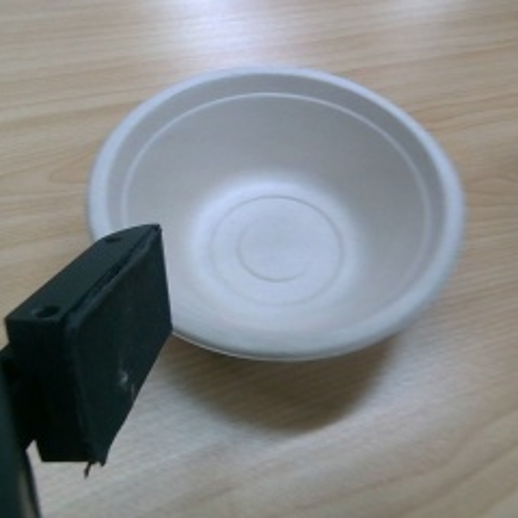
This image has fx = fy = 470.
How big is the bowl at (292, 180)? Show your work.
True span ~ 12.9 cm
Edge pixels: (89, 213), (462, 213)
Span in pixels = 462 - 89 = 373 px
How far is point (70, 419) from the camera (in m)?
0.071
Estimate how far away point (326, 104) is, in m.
0.207
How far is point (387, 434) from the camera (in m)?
0.169
